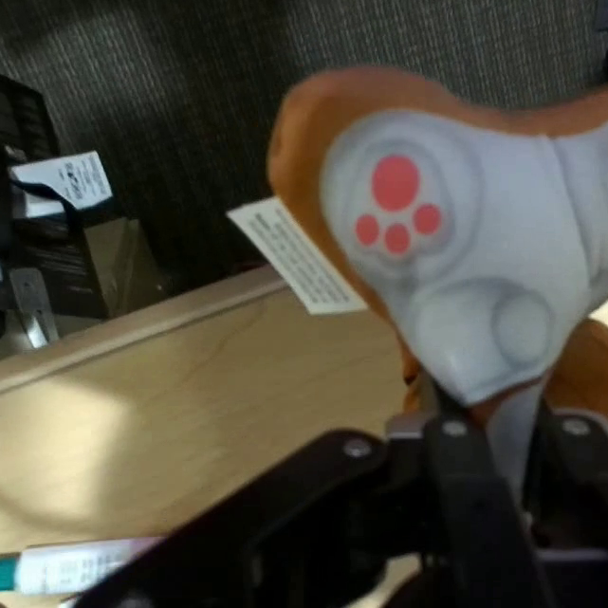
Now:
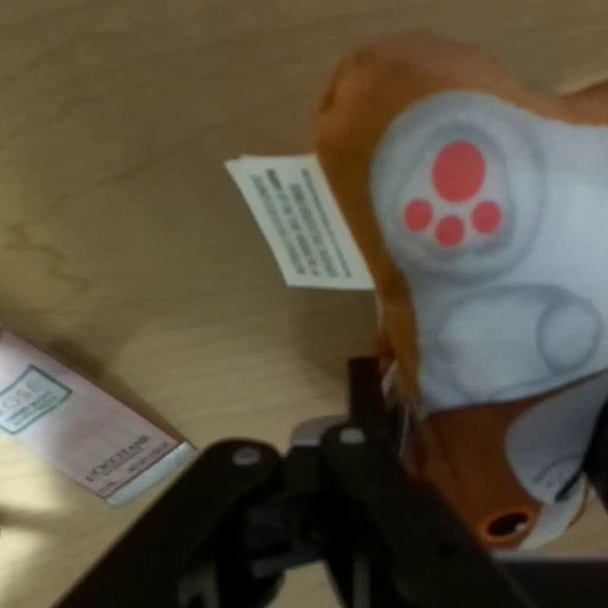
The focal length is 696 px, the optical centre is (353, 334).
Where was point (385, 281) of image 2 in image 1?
moved
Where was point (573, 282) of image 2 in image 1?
moved
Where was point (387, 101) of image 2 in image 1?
moved
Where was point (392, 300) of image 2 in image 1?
moved
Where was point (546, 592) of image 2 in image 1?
on the gripper
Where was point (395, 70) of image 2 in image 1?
moved
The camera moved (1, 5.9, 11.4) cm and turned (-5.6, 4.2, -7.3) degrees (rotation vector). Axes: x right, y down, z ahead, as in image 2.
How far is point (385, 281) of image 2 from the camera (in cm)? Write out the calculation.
Match in image 1: it moved, so can't triangulate
Estimated depth ≈ 12.0 cm
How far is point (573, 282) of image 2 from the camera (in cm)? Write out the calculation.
Match in image 1: it moved, so can't triangulate
Estimated depth ≈ 11.7 cm
